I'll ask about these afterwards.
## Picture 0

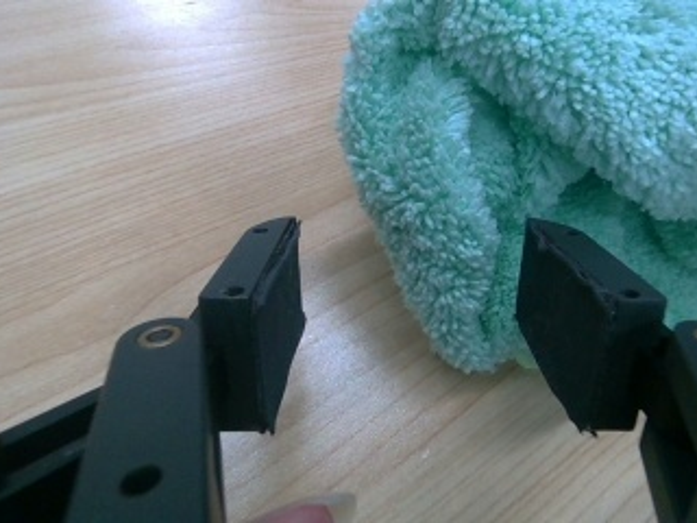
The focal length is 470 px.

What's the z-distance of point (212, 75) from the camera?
7.2 inches
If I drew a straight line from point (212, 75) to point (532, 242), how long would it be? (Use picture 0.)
5.6 inches
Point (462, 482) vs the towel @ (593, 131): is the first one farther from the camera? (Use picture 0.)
yes
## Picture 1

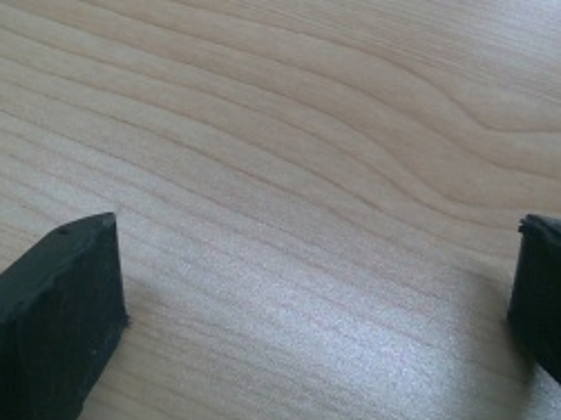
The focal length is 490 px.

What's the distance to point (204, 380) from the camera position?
3.7 inches
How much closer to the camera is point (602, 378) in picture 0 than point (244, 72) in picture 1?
2.4 inches
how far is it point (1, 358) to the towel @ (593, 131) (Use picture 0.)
5.9 inches
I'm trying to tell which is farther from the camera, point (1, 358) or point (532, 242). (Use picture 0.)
point (1, 358)
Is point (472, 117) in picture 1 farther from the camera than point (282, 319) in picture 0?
yes
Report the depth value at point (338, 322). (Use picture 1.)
4.0 inches
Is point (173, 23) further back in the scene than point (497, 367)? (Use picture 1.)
yes
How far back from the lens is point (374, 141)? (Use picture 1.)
4.8 inches
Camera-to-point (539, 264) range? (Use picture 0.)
3.5 inches
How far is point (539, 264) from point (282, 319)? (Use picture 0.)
2.0 inches
